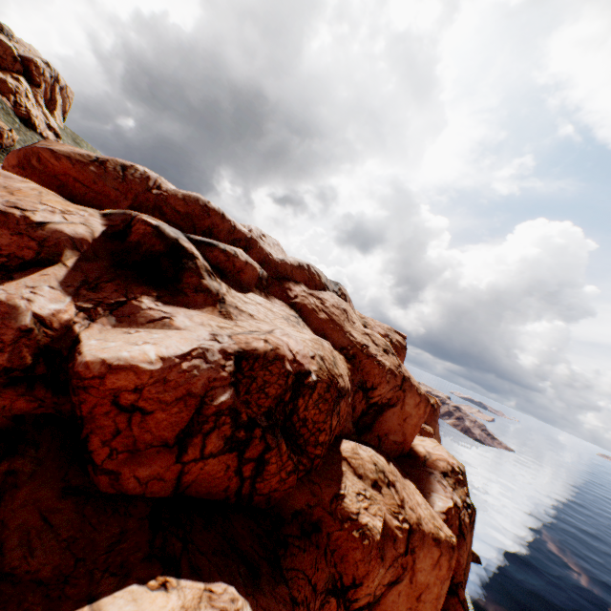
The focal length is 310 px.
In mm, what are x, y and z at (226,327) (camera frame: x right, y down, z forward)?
(-5092, 1450, 19750)

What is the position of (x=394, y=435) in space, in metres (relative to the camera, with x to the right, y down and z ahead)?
(10.26, 14.98, 35.12)

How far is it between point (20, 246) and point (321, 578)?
952 inches

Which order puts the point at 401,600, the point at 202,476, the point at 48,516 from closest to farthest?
the point at 48,516 < the point at 202,476 < the point at 401,600

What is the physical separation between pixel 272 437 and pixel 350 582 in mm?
9794

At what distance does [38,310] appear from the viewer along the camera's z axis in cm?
1425

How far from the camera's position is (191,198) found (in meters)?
28.1

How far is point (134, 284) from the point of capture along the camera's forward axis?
19375mm

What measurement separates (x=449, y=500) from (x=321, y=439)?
20.2 m

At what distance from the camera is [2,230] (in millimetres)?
16625

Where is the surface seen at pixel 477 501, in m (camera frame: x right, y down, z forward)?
(39.17, 44.59, 69.44)

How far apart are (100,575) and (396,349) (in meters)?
39.0

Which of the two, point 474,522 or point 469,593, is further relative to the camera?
point 469,593

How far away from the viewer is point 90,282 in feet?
58.4

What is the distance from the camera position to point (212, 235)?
28.1 metres

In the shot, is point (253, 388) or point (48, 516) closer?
point (48, 516)

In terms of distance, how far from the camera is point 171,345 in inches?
609

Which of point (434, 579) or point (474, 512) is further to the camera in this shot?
point (474, 512)

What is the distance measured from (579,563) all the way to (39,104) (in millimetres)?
146393

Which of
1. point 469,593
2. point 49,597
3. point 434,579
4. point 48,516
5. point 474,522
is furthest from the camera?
point 469,593

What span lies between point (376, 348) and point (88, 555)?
28132mm

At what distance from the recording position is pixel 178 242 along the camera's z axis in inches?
888

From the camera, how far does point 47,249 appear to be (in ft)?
55.9
